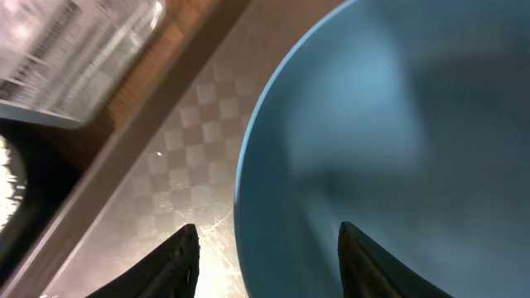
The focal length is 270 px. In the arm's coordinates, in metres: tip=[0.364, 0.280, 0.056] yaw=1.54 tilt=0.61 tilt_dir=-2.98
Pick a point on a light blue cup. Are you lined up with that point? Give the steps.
Light blue cup: at (385, 149)
Going straight down, the gripper lands at: (269, 235)
Gap right in the image ~ 0.061 m
Gap up in the image ~ 0.043 m
Image right, in the arm's axes = (cos(yaw), sin(yaw)) = (cos(1.54), sin(1.54)) = (0.031, 1.000)
Image up, in the arm's axes = (-sin(yaw), cos(yaw)) = (-1.000, 0.031)
Move = gap right * image right + gap up * image up = 0.061 * (0.031, 1.000) + 0.043 * (-1.000, 0.031) = (-0.041, 0.062) m
Target = tip + move = (0.364, 0.280) + (-0.041, 0.062) = (0.323, 0.342) m
Length of the move = sqrt((-0.041)**2 + 0.062**2) = 0.074 m
Lined up (within 0.02 m)? 0.074 >= 0.02, so no
